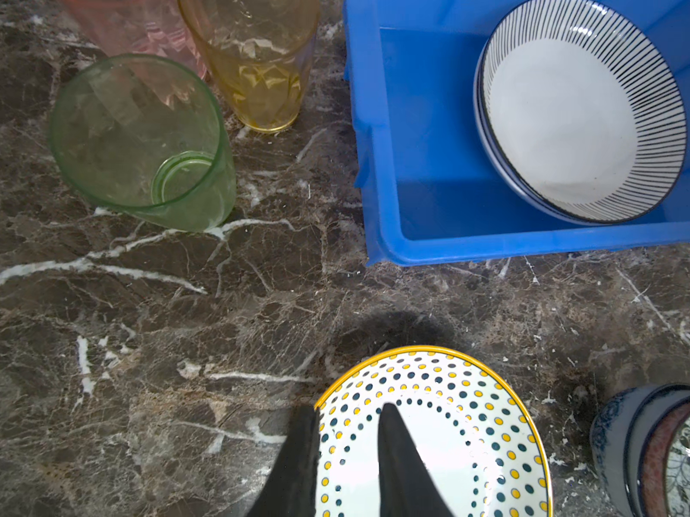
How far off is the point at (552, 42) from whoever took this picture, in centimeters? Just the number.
27.8
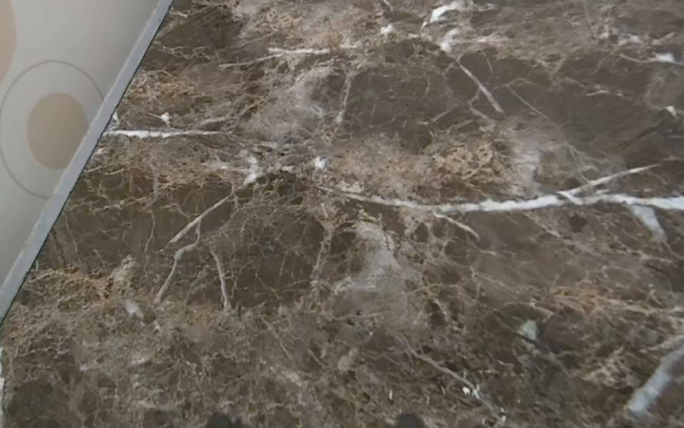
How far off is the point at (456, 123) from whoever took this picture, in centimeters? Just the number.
27.6
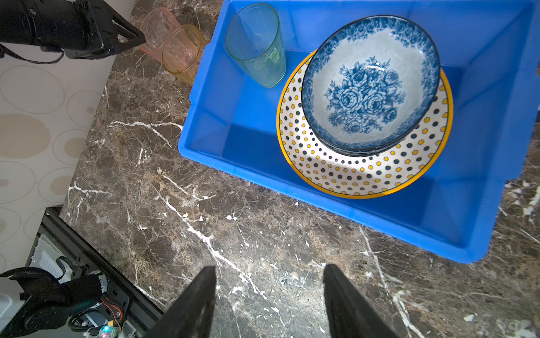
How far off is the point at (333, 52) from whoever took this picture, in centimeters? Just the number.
20.3
